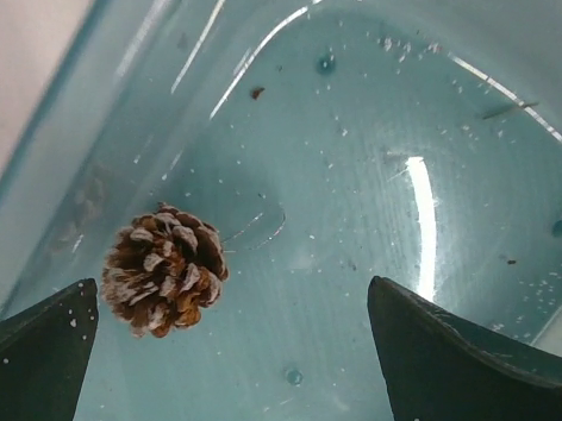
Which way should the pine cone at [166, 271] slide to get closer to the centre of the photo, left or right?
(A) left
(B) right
(B)
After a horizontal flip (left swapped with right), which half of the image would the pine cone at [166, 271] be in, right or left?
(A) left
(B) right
(B)
